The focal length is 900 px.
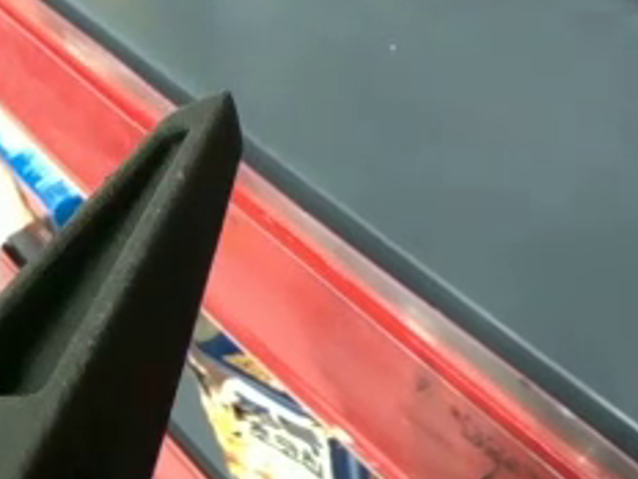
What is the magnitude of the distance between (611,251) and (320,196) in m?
0.081

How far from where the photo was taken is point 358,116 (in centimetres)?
27.5

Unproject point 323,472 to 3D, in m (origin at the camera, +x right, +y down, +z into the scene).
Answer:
(0.006, 0.126, 0.514)

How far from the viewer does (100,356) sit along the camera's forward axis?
3.56 inches

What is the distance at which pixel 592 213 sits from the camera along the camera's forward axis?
229mm

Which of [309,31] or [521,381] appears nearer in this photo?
[521,381]

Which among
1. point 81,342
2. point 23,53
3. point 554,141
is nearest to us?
point 81,342

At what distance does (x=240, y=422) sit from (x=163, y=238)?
0.456m

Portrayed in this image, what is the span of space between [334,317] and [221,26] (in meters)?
0.132

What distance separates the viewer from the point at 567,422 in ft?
0.621

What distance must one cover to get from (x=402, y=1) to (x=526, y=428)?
0.175m

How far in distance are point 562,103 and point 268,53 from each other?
100 mm

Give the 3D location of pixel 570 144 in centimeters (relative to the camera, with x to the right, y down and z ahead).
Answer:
(7.2, -2.7, 24.9)

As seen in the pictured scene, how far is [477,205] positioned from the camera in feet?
0.788

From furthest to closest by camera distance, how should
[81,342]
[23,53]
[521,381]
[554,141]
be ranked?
[23,53] → [554,141] → [521,381] → [81,342]

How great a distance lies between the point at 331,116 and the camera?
27.6 cm

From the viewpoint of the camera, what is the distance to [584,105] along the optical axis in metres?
0.258

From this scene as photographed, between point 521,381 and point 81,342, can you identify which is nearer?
point 81,342

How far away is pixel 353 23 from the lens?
0.309m

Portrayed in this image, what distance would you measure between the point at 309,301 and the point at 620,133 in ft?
0.324

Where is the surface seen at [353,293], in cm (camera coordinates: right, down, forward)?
(0.9, 1.3, 22.2)

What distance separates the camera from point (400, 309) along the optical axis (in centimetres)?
21.3
